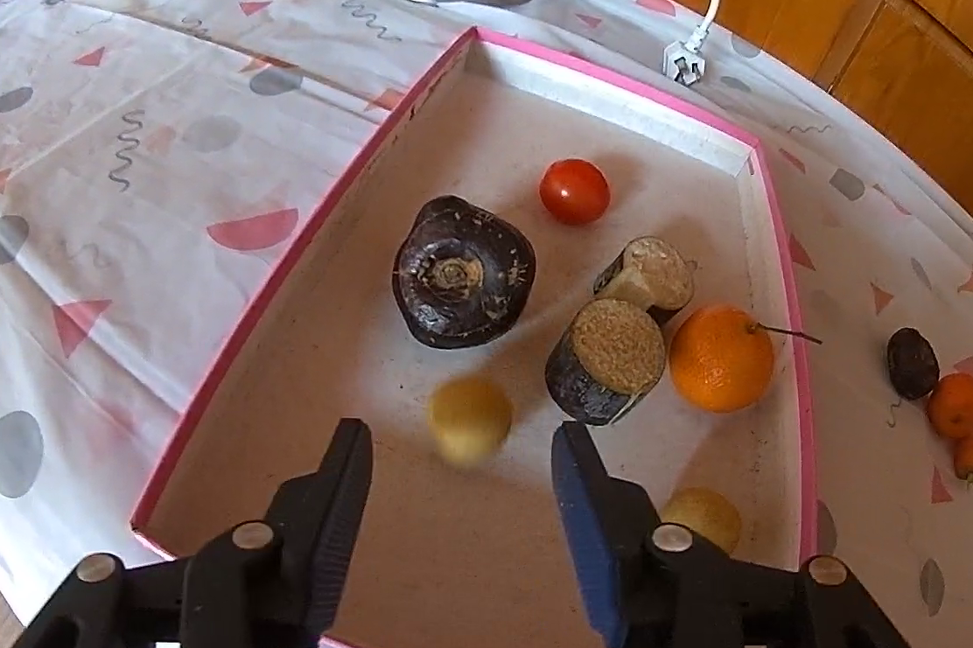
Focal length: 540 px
[request] The small yellow fruit at [471, 415] or the dark fruit at [913, 368]: which one is farther away from the camera?
[reply] the dark fruit
[request] I'm wondering how far the pink-edged tray at [461, 585] is from the dark fruit at [913, 368]. (Unit: centimetres)
[reply] approximately 26.9 cm
[request] depth from camera for the pink-edged tray
(Unit: centimetres)
[reply] approximately 13.6 cm
